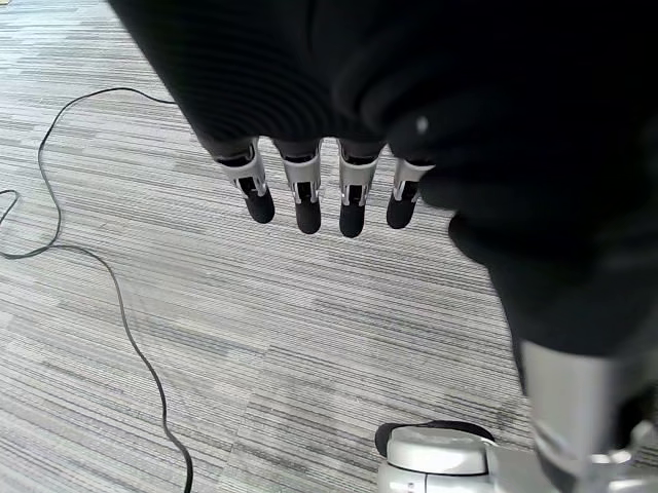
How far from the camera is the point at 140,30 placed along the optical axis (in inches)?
2.43

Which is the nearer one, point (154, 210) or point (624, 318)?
point (624, 318)

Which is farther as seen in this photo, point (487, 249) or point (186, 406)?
point (186, 406)

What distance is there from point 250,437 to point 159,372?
23.5 centimetres

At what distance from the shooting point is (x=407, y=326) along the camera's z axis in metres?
0.64

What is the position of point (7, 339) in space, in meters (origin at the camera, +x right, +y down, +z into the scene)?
(-0.757, 0.171, 0.738)

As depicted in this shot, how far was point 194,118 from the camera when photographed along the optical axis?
0.08m

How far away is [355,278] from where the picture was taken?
685 mm

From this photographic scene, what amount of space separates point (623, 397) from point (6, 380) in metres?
1.03

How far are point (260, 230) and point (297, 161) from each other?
2.093 ft

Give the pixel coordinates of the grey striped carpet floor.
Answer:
(154, 308)

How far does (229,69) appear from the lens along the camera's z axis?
0.185 feet

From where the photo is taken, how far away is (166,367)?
672mm

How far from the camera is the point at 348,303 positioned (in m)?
0.67

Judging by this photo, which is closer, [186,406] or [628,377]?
[628,377]

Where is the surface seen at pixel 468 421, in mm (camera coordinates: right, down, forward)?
(233, 276, 570)

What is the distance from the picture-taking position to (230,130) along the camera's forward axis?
0.264 feet

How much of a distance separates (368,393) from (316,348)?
0.13 meters
